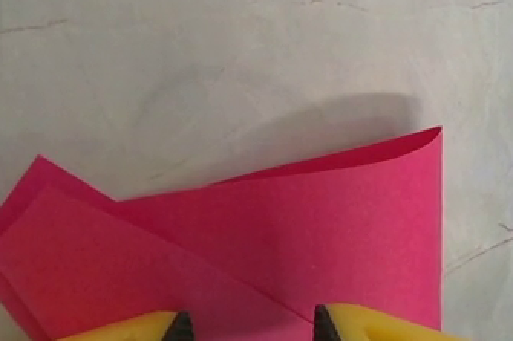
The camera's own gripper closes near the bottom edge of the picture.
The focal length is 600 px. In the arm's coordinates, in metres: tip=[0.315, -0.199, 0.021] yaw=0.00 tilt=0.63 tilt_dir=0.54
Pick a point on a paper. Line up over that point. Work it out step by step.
Paper: at (282, 228)
Where the gripper would land: (233, 323)
Offset right in the image ≈ 0.008 m
Offset up in the image ≈ 0.014 m
Image right, in the arm's axes = (cos(yaw), sin(yaw)) = (cos(0.00), sin(0.00)) = (1.000, 0.000)
Image up, in the arm's axes = (-sin(yaw), cos(yaw)) = (0.000, 1.000)
Move = offset right × image right + offset up × image up = 0.008 × (1.000, 0.000) + 0.014 × (0.000, 1.000) = (0.008, 0.014) m
Target = tip + move = (0.315, -0.199) + (0.008, 0.014) = (0.323, -0.185) m
Distance to move = √(0.008² + 0.014²) = 0.016 m
Lined up already (within 0.02 m)? 0.016 < 0.02, so yes
